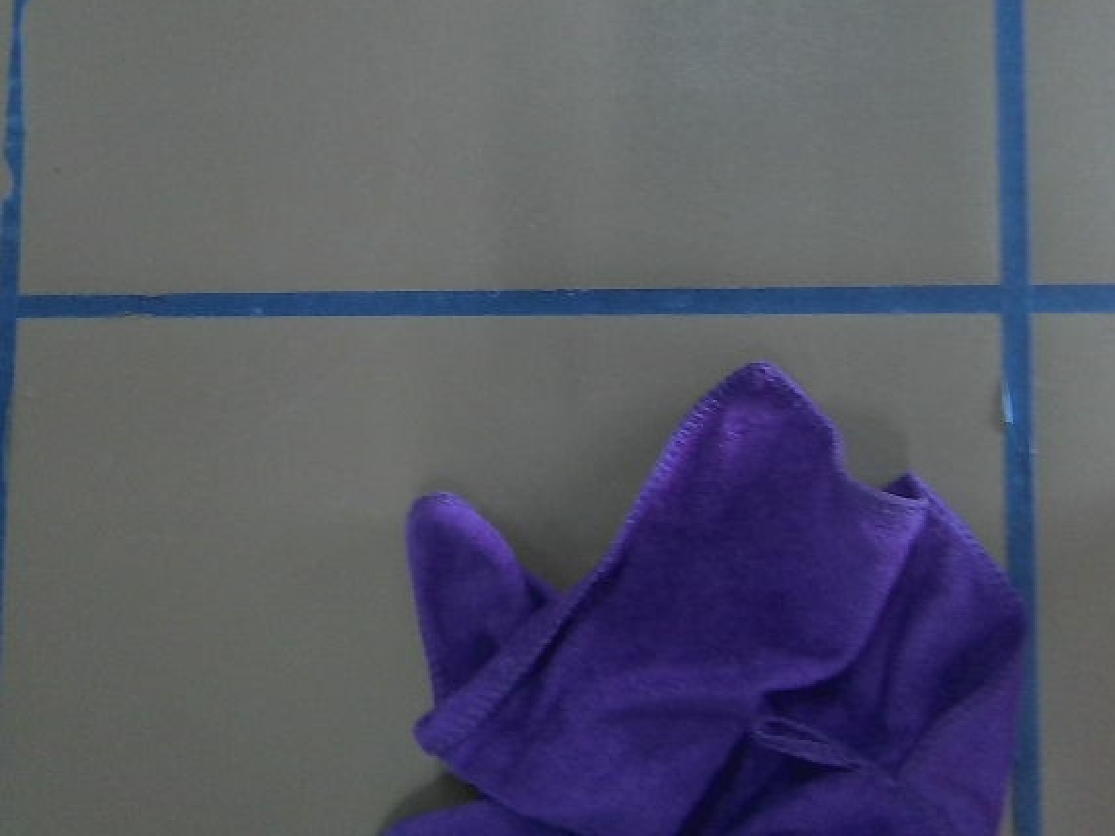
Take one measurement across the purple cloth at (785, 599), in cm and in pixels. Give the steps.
Actual size ≈ 21.8 cm
Endpoints: (414, 599), (1020, 599)
Size in the image = 1020 − 414 = 606 px
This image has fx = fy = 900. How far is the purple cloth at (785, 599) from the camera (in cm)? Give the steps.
Distance from the camera = focal length × actual size / size in the image = 900 × 21.8 / 606 = 32.4 cm
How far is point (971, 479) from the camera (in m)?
0.322
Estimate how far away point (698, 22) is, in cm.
34.3
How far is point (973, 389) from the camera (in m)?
0.323
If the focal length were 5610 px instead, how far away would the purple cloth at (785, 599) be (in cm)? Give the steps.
Distance from the camera = focal length × actual size / size in the image = 5610 × 21.8 / 606 = 201.8 cm
